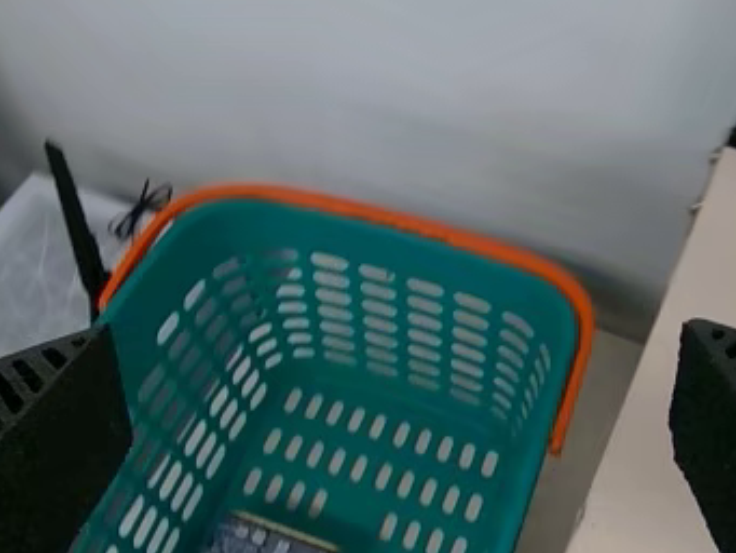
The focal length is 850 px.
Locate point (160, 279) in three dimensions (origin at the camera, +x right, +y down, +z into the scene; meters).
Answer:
(-0.123, 0.003, 0.521)

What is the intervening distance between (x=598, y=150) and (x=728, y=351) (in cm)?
51.0

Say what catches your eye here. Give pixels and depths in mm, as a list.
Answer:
- teal basket (516, 294): 516 mm

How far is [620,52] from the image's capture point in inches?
20.75

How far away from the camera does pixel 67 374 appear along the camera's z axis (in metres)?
0.116

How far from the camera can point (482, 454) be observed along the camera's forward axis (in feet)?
2.059

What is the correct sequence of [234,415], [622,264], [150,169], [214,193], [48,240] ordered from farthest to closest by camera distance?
[150,169] → [48,240] → [622,264] → [234,415] → [214,193]

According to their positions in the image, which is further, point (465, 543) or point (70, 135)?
point (70, 135)

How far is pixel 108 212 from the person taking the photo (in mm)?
869

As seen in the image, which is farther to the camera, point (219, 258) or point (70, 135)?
point (70, 135)

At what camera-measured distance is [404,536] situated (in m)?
0.598

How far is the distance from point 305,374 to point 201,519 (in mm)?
136

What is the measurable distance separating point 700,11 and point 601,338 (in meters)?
0.296

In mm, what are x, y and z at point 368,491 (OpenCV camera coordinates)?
(0, 160, 622)

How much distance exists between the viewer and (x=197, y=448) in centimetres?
59.3

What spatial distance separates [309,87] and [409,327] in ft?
0.739

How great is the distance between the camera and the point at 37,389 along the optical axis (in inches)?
4.48

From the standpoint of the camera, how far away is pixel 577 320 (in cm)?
46.3
